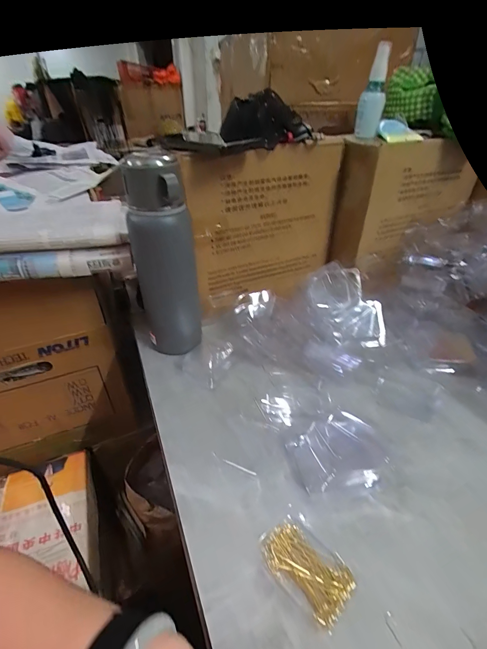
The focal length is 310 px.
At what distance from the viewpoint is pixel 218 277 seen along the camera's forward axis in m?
0.55

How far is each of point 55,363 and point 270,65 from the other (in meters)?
0.71

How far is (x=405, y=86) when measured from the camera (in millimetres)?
544

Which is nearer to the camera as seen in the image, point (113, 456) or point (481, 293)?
point (481, 293)

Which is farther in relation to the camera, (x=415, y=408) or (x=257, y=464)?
(x=415, y=408)

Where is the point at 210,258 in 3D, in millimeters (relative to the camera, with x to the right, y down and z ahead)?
(-55, -111, 523)

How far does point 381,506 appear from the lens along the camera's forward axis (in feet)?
1.02

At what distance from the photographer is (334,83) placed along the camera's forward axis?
2.090 ft

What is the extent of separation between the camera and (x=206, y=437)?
384mm

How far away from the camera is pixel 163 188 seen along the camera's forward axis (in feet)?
1.22

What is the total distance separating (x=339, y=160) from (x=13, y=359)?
660 mm

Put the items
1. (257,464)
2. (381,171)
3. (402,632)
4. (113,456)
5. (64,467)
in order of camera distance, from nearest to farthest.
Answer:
(402,632)
(257,464)
(381,171)
(64,467)
(113,456)

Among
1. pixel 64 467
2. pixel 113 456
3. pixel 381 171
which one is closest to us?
pixel 381 171

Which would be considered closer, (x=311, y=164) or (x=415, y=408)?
(x=415, y=408)

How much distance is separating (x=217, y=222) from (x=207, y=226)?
0.02 m

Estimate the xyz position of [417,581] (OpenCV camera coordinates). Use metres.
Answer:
(0.146, 0.216, 0.263)

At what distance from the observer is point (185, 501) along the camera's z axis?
0.32 m

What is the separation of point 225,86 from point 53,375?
40.12 inches

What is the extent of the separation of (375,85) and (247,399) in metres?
0.52

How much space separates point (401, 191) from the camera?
1.764 ft

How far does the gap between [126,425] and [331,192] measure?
683 mm

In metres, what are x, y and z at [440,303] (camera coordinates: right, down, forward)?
(0.343, -0.037, 0.548)

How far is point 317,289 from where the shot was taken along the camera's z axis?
1.592 feet
